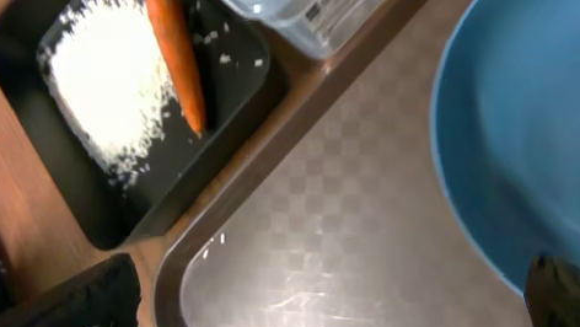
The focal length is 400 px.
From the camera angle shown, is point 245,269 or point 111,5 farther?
point 111,5

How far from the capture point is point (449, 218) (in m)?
0.226

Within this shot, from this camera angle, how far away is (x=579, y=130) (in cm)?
20.2

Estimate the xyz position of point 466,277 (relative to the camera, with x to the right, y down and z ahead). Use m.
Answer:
(0.099, 0.064, 0.218)

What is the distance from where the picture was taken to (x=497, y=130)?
21.6cm

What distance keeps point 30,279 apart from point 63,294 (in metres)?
0.360

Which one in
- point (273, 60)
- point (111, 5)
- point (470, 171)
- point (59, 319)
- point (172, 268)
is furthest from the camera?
point (111, 5)

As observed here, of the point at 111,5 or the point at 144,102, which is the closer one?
the point at 144,102

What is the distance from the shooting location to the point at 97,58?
37.0 centimetres

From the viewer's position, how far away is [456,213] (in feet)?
0.599

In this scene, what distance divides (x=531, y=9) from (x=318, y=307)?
21.2 cm

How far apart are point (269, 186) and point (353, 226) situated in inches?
2.58

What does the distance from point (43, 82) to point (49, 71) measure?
0.012 m

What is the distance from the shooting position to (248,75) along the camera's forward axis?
0.298 metres

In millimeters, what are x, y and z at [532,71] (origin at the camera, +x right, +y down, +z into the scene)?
(137, -52, 212)

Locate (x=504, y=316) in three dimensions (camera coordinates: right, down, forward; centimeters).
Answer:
(11.5, 8.2, 20.8)

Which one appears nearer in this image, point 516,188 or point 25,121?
point 516,188

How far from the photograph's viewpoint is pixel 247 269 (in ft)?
0.915

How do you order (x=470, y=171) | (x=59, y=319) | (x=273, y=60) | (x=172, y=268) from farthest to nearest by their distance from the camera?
1. (x=172, y=268)
2. (x=273, y=60)
3. (x=470, y=171)
4. (x=59, y=319)

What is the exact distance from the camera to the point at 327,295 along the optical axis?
0.828 feet

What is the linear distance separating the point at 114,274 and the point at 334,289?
7.16 inches

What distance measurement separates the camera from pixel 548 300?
0.084 metres

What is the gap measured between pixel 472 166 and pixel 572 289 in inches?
5.31
